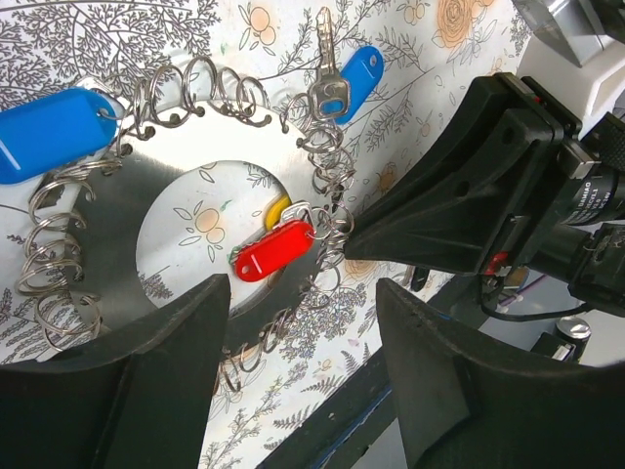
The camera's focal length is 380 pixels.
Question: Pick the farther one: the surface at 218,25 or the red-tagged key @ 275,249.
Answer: The red-tagged key @ 275,249 is further away.

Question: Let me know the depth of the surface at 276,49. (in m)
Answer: Depth: 0.180 m.

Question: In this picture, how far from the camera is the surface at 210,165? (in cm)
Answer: Roughly 17.9 cm from the viewpoint.

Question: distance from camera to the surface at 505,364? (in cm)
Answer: 6.5 cm or so.

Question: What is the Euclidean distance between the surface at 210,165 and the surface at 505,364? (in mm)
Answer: I'd say 149 mm.

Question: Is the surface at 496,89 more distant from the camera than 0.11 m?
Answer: yes

